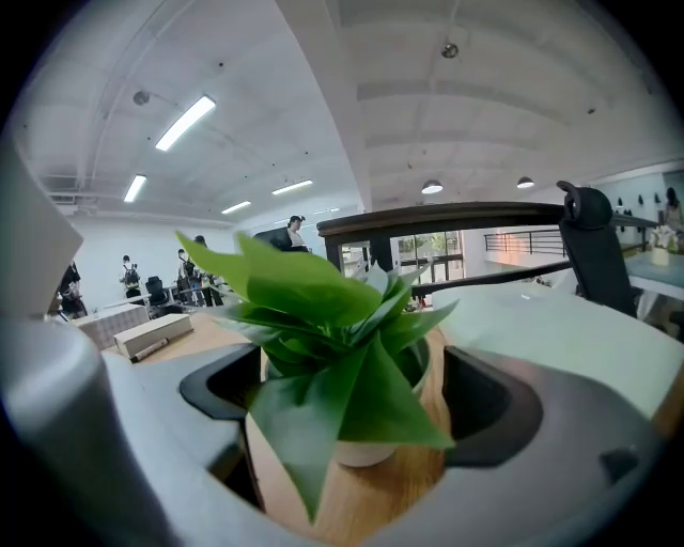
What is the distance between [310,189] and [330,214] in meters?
1.11

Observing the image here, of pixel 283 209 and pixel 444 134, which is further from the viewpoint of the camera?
pixel 283 209

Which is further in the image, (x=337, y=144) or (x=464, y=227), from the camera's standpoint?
(x=337, y=144)

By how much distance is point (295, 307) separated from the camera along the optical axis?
0.10 m

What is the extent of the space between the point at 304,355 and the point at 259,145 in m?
4.66

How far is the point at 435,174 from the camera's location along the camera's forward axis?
15.050 feet

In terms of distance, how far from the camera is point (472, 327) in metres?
0.17

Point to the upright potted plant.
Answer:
(331, 343)

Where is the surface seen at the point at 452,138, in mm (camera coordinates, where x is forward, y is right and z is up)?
(2870, 2598, 3259)

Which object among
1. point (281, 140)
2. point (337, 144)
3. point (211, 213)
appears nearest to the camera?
point (281, 140)

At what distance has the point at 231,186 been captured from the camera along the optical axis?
14.085 feet

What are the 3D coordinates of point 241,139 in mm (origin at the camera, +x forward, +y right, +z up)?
(2563, -2345, 2881)

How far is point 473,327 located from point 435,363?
0.229 feet

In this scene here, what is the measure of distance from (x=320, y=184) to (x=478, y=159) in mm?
5117

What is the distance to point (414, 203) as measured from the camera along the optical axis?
6.82 meters

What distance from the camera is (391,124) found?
2.70m

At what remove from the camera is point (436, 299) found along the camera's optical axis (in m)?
0.28

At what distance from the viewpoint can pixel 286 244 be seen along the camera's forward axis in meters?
1.15
